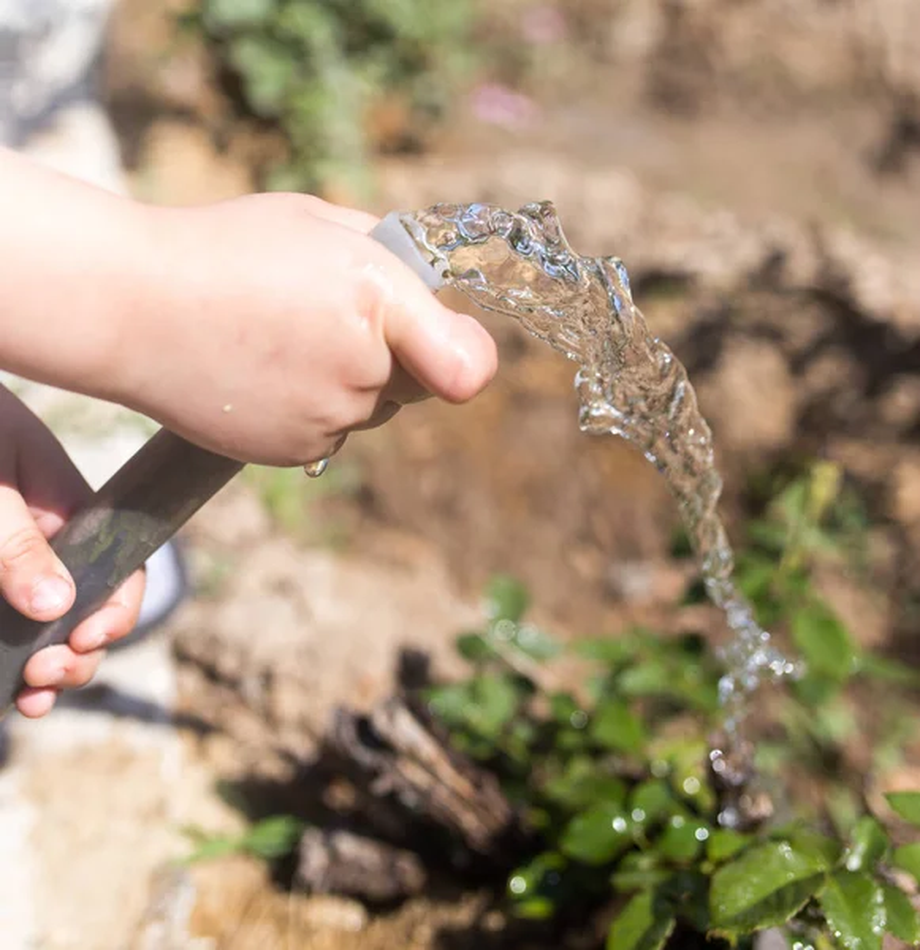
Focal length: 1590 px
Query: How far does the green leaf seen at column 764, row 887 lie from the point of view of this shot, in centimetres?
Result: 46.2cm
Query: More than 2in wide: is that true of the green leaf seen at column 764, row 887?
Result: no
